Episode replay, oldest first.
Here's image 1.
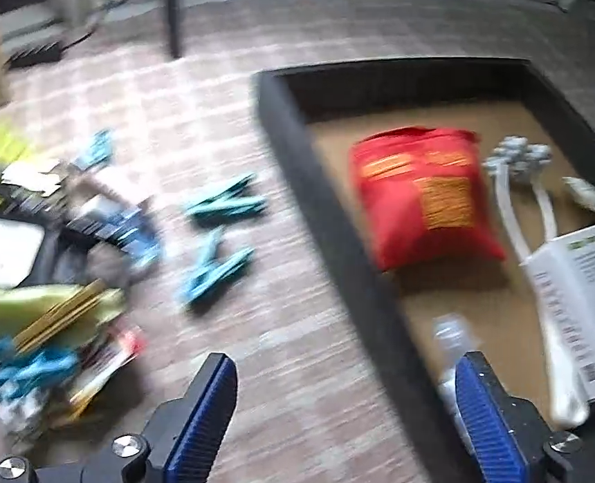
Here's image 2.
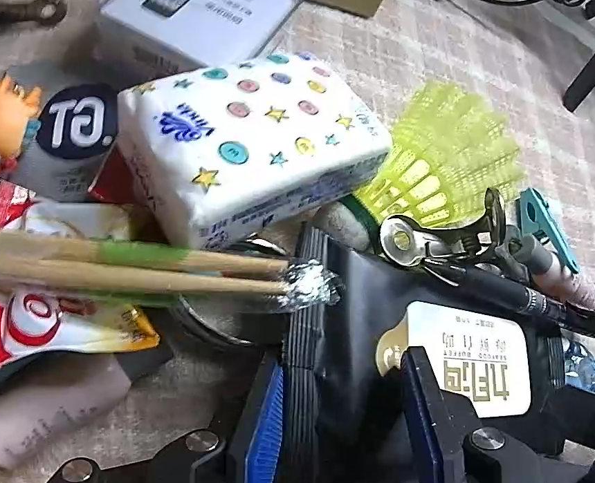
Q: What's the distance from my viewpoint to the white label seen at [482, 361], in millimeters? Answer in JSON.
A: {"estimate_mm": 139}
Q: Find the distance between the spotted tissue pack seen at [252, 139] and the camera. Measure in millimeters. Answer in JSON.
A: {"estimate_mm": 112}
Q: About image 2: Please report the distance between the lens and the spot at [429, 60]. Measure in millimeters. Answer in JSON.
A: {"estimate_mm": 215}
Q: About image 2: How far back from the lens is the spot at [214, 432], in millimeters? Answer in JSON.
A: {"estimate_mm": 82}
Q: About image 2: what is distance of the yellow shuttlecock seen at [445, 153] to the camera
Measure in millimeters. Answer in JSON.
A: {"estimate_mm": 140}
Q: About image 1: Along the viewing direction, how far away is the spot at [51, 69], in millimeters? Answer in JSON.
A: {"estimate_mm": 356}
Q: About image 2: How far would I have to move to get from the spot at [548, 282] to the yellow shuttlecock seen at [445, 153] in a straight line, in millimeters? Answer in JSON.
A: {"estimate_mm": 93}
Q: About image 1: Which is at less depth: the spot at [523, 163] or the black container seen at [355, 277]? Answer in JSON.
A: {"estimate": "black container seen at [355, 277]"}
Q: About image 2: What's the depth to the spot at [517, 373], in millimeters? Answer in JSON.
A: {"estimate_mm": 146}
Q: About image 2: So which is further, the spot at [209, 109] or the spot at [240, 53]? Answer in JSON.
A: {"estimate": "spot at [240, 53]"}
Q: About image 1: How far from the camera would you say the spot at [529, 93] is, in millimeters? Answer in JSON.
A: {"estimate_mm": 412}
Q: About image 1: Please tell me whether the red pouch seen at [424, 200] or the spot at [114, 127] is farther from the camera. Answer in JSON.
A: {"estimate": "spot at [114, 127]"}
